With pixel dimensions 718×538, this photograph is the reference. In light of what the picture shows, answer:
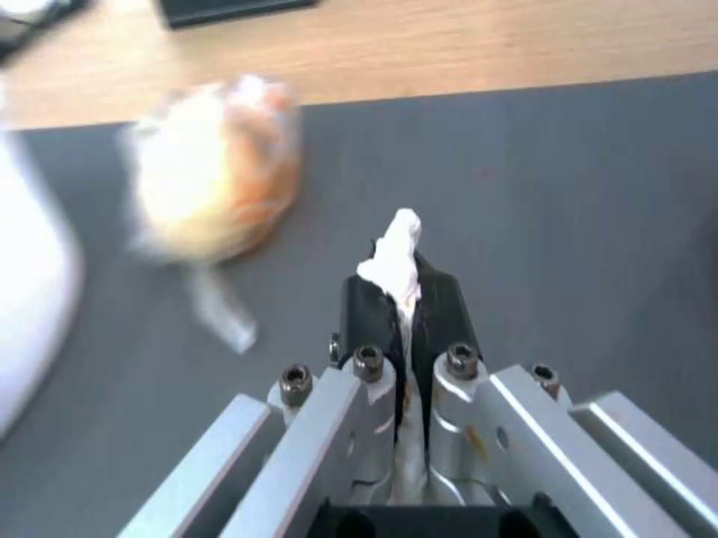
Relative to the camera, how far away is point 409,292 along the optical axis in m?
0.114

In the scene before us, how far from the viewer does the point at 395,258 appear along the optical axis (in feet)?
0.394

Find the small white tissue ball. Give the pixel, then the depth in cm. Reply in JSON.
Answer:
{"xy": [395, 258], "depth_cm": 12.0}
